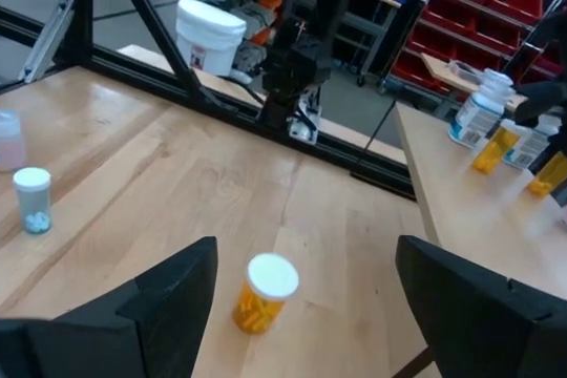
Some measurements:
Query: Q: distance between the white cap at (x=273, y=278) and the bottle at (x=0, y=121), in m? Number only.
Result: 0.309
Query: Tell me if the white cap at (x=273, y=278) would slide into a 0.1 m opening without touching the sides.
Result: yep
